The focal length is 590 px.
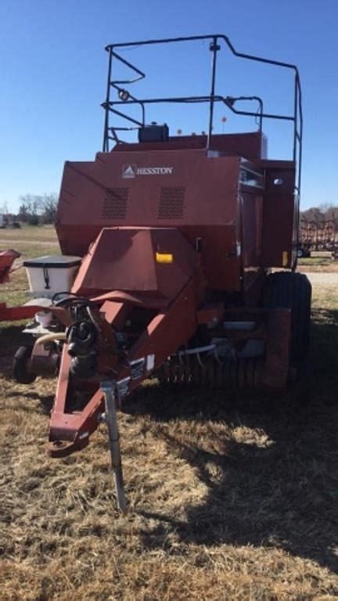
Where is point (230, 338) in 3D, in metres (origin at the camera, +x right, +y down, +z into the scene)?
(0.48, 0.29, 4.56)

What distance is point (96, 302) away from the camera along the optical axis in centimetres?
380

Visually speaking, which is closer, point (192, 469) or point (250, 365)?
point (192, 469)

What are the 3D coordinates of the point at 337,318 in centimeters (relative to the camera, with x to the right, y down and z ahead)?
(250, 27, 870)

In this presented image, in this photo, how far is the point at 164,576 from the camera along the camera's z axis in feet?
8.57

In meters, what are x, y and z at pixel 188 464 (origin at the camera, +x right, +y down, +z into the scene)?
(0.12, 1.04, 3.73)

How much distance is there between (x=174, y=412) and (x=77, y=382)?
1.43m

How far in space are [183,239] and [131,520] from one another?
1.95 m

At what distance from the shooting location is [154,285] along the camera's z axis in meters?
3.79

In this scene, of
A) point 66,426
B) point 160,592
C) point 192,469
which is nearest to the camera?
point 160,592

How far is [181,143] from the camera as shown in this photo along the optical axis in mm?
5820

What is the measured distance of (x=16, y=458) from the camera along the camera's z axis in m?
3.78

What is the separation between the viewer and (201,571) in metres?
2.64

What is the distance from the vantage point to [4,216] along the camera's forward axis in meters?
64.6

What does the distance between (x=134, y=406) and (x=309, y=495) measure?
5.82 ft

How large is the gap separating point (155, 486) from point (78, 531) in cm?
60

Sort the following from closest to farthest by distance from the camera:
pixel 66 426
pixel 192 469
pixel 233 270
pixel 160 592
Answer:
1. pixel 160 592
2. pixel 66 426
3. pixel 192 469
4. pixel 233 270

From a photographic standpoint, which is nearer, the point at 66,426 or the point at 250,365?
the point at 66,426

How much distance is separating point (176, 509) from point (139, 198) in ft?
7.32

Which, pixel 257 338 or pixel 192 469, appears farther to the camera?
pixel 257 338

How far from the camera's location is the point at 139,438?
411 centimetres

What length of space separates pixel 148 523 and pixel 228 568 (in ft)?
1.73

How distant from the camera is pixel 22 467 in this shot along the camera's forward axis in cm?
363
